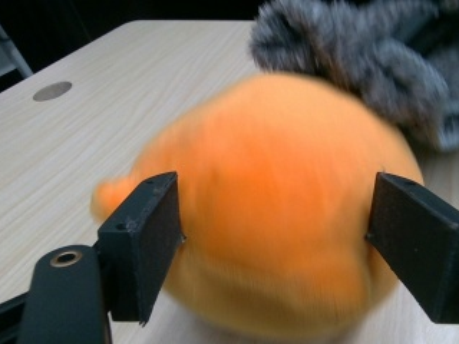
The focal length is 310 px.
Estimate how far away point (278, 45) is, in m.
0.147
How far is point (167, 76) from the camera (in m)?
0.381
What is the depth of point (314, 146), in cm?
11.4
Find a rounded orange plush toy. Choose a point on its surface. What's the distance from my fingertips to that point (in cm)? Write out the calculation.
Where the fingertips would meet: pixel (274, 192), depth ≈ 11.4 cm
Rounded orange plush toy: pixel (278, 151), depth ≈ 11.2 cm
Forward = object depth - fingertip depth = 11.2 - 11.4 = -0.2 cm
Right of the fingertips ≈ 0.1 cm
Down from the fingertips ≈ -1.5 cm
Total distance = sqrt(forward^2 + right^2 + down^2) = sqrt((-0.2)^2 + 0.1^2 + (-1.5)^2) = 1.5 cm
